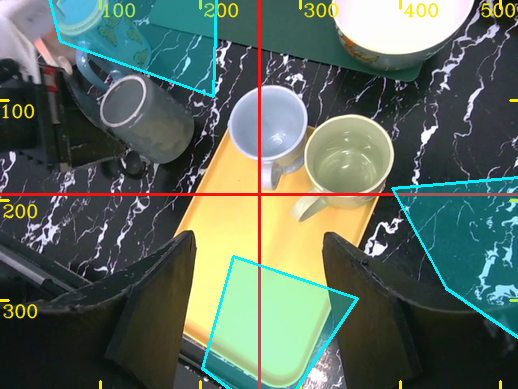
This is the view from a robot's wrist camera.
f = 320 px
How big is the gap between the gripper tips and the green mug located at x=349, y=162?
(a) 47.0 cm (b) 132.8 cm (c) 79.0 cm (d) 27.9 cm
(d)
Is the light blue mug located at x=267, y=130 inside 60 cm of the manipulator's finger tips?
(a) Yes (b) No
(a)
